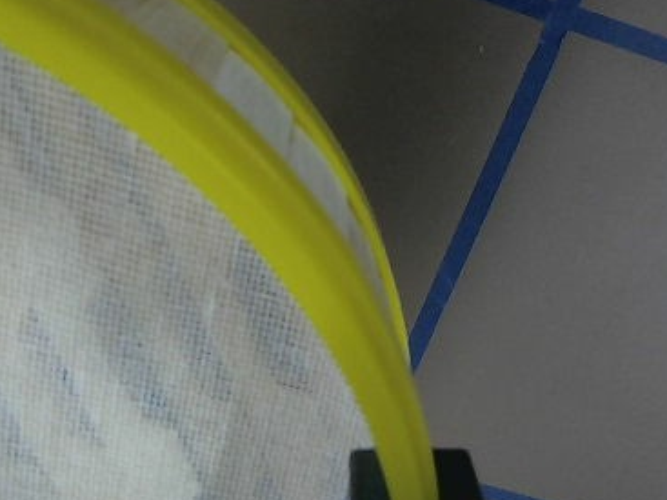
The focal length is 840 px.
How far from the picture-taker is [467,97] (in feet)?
1.141

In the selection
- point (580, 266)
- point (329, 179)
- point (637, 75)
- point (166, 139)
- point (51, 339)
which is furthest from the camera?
point (580, 266)

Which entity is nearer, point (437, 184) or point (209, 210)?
point (209, 210)

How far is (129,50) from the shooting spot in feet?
0.352

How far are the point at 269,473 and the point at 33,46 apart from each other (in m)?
0.100

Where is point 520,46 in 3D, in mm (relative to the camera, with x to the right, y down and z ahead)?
(77, -83, 337)

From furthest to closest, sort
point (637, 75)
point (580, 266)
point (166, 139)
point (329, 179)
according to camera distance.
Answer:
point (580, 266), point (637, 75), point (329, 179), point (166, 139)

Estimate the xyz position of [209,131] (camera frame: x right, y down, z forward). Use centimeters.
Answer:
(-1.6, -1.5, 10.9)

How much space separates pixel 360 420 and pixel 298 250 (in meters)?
0.058

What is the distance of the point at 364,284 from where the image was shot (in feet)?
0.402

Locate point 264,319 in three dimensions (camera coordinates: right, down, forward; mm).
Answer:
(-13, 13, 156)

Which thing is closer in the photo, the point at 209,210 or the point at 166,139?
the point at 166,139

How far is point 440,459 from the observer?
154mm

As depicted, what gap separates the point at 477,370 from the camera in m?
0.409

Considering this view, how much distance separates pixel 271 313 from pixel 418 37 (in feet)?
0.694

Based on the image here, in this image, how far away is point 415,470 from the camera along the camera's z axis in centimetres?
13.1

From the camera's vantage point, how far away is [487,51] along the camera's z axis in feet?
1.112

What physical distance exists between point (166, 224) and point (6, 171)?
2.9 cm

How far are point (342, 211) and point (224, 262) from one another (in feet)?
0.102

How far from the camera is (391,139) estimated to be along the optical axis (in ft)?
1.173

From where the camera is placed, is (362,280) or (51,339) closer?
(362,280)

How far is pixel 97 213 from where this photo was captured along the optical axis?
0.149 metres

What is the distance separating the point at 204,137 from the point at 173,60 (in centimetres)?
1.2
